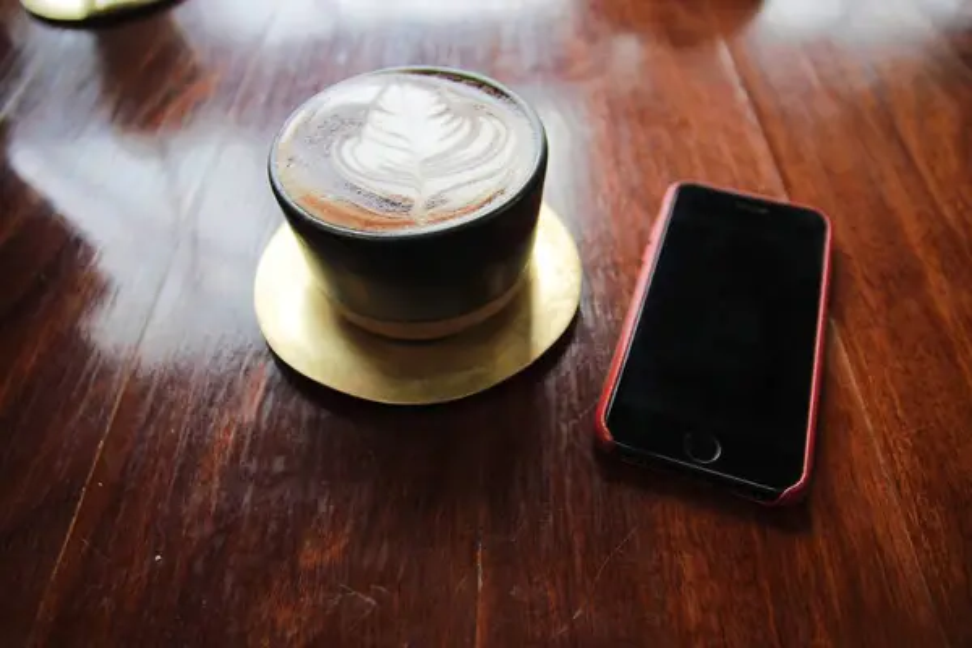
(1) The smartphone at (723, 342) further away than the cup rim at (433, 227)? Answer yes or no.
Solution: Yes.
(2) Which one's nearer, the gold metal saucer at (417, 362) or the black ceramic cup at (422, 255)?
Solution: The nearer one is the black ceramic cup.
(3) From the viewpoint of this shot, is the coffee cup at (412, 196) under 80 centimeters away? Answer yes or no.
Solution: Yes.
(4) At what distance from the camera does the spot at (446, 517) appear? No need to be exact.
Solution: About 35 centimeters from the camera.
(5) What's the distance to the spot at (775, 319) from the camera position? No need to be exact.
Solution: Maybe 40 centimeters.
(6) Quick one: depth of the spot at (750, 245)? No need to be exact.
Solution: Somewhere near 43 centimeters.
